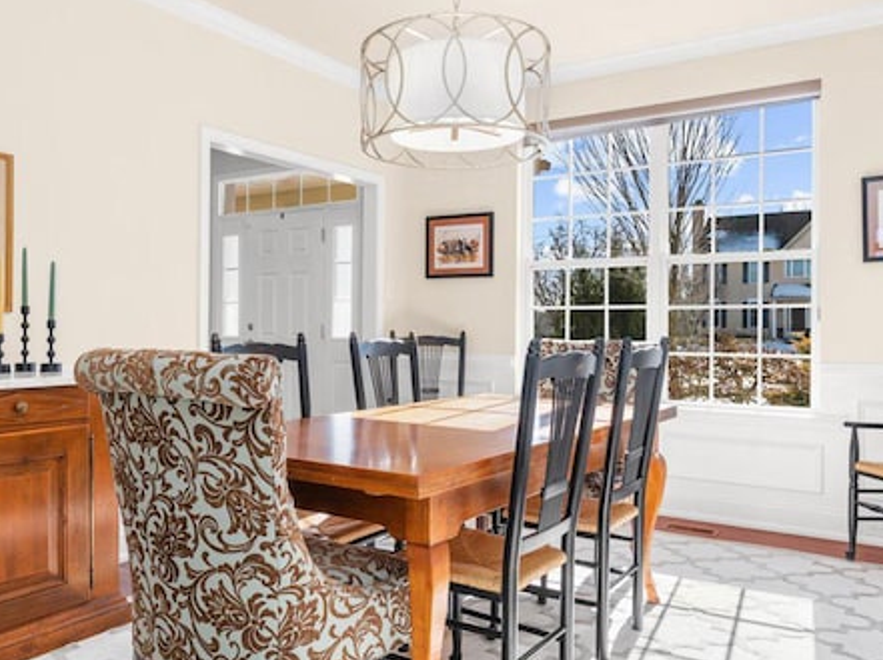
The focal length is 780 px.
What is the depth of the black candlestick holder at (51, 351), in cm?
298.5
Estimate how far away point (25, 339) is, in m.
2.848
